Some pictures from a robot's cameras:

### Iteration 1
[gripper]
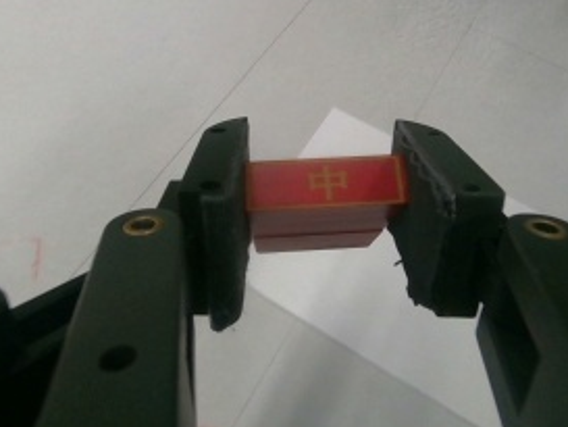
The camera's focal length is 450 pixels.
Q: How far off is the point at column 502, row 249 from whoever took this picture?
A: 7.8 cm
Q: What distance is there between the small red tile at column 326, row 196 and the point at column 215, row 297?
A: 3.2 cm
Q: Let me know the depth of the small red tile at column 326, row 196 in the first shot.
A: 9.9 cm
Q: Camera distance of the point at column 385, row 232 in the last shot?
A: 21.0 cm

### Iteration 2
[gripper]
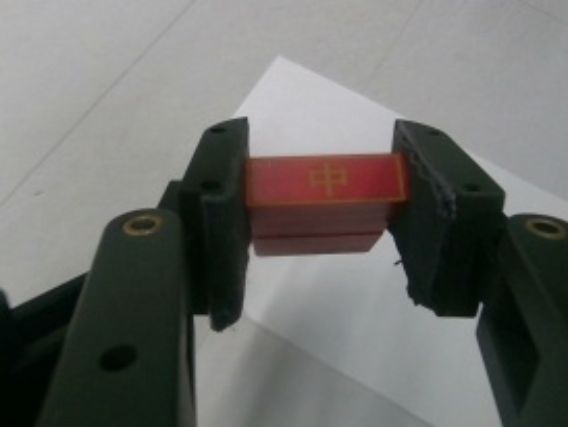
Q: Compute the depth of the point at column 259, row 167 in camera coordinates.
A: 10.0 cm
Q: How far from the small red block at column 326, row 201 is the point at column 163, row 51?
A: 13.8 cm
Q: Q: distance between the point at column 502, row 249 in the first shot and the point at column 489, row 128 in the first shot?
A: 18.5 cm

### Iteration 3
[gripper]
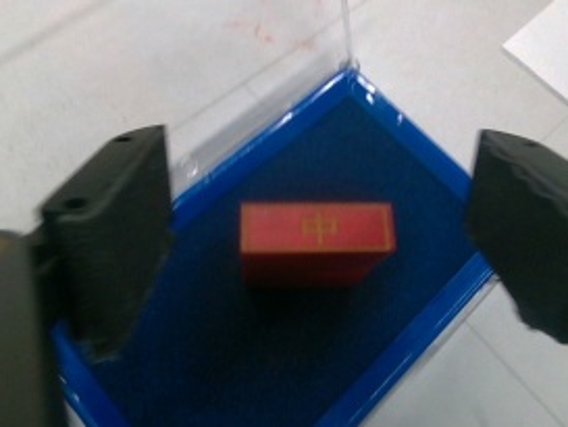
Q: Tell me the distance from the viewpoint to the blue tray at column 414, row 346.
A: 12.8 cm
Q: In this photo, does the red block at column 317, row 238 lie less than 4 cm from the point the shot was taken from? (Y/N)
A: N
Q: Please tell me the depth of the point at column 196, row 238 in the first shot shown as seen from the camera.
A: 8.4 cm

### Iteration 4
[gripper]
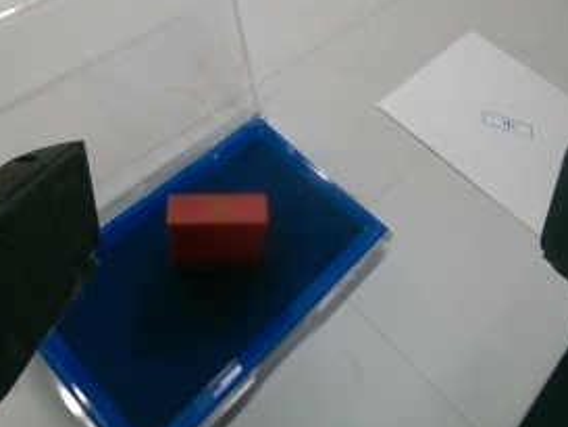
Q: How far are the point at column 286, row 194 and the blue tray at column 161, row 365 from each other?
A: 8.6 cm
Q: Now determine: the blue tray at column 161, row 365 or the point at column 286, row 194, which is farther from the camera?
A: the point at column 286, row 194
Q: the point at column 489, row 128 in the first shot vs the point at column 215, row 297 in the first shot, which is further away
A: the point at column 489, row 128 in the first shot
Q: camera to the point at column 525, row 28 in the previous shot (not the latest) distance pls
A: 18.8 cm
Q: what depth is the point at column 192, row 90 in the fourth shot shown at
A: 24.1 cm
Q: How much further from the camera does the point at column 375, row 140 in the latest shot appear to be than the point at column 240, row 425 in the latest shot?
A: 7.2 cm
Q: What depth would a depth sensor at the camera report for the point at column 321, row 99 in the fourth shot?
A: 25.0 cm
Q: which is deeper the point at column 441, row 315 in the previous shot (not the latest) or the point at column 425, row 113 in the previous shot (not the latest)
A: the point at column 425, row 113 in the previous shot (not the latest)
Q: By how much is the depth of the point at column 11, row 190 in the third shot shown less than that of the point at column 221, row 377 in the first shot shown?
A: 3.0 cm
